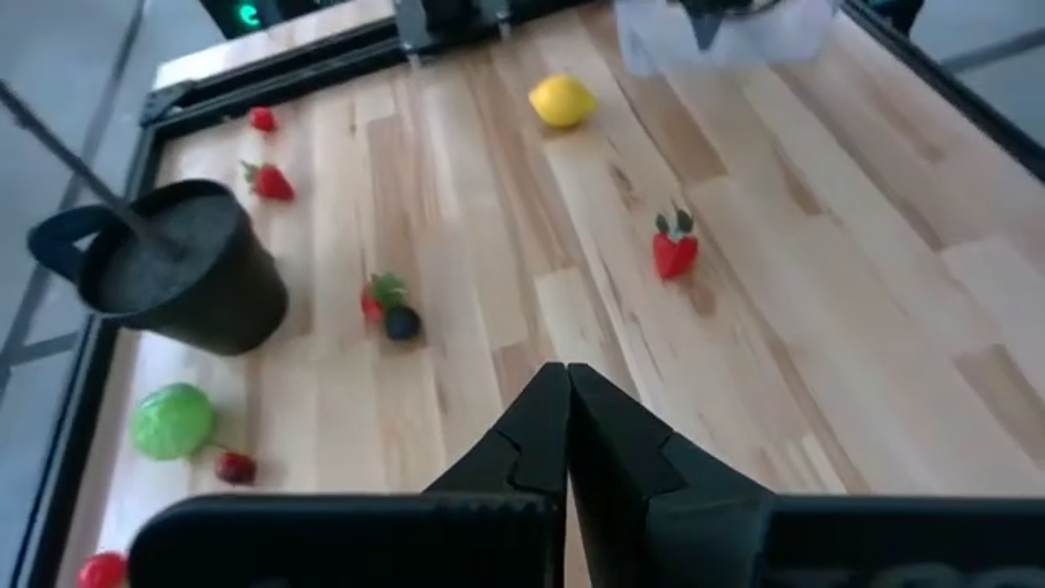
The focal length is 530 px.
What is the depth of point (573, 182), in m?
0.442
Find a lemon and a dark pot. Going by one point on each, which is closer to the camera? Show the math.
Lemon: pixel (559, 102), depth: about 45.4 cm
Dark pot: pixel (182, 270), depth: about 35.9 cm
Comparison: 35.9 < 45.4
Answer: dark pot
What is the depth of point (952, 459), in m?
0.280
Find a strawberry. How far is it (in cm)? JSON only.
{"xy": [673, 250], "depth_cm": 36.0}
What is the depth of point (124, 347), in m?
0.444
